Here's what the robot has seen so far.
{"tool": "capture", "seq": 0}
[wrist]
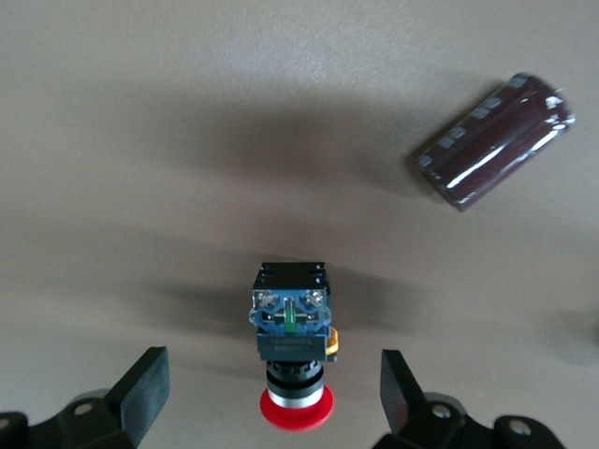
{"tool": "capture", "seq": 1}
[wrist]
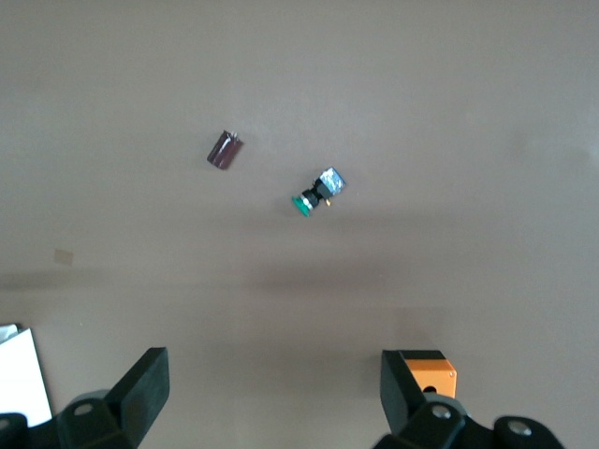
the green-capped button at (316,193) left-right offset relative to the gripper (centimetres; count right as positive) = 4
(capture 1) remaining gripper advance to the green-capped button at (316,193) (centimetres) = 38
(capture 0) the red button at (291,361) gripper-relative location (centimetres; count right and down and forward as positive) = (1, 1, 1)
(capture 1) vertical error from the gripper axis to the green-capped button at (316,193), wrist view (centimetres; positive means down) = -6
